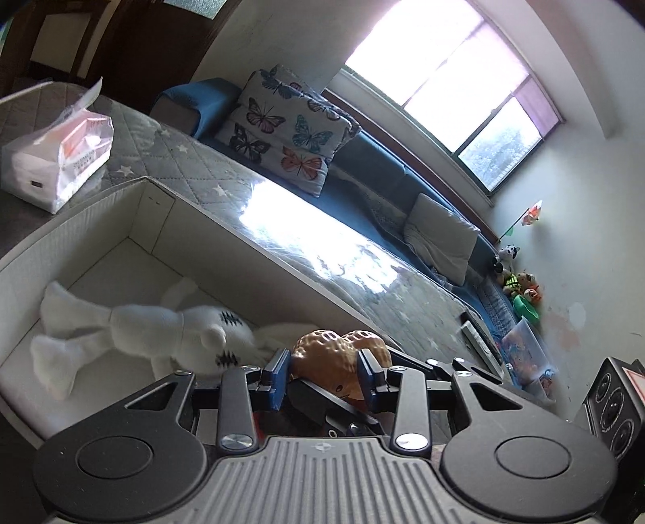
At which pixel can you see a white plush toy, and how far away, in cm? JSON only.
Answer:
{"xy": [161, 327], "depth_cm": 16.7}

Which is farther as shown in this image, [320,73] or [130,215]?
[320,73]

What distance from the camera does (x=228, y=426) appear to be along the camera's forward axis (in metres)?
0.068

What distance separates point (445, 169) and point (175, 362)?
284.7 cm

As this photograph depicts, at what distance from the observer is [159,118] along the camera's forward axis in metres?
0.886

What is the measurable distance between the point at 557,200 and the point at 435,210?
1378 millimetres

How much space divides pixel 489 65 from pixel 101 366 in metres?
3.202

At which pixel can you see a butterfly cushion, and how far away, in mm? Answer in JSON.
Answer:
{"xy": [282, 133], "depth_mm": 1354}

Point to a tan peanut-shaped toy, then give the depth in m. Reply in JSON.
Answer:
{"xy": [335, 351], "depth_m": 0.152}

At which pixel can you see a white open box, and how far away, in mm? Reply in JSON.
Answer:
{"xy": [101, 210], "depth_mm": 161}

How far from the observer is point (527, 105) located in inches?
81.58

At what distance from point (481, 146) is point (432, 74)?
89.8cm

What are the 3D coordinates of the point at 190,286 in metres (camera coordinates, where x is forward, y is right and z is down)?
(0.224, -0.109, 0.002)

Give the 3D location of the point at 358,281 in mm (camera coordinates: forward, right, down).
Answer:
(456, 51, -3)

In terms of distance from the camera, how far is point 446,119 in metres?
2.341

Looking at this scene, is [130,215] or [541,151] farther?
[541,151]

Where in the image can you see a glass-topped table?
[363,282]

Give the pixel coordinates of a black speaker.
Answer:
(613, 407)

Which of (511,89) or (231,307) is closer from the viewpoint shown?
(231,307)

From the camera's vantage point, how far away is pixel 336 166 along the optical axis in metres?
1.734

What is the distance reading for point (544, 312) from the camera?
73.22 inches

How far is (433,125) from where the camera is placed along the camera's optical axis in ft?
7.822

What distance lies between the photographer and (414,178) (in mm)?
1862
